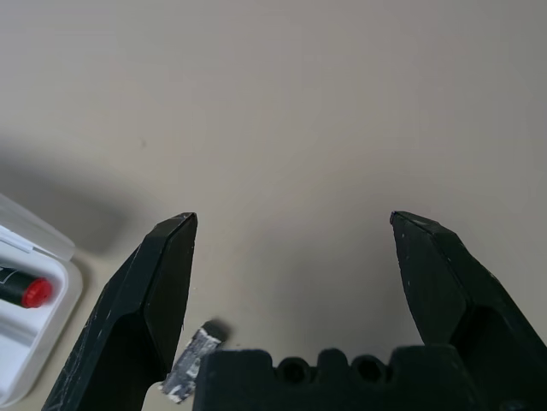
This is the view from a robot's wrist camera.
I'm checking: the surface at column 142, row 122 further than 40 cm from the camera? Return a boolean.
false
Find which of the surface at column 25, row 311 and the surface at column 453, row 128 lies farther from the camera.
the surface at column 453, row 128
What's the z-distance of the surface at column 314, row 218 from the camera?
~22.0 cm
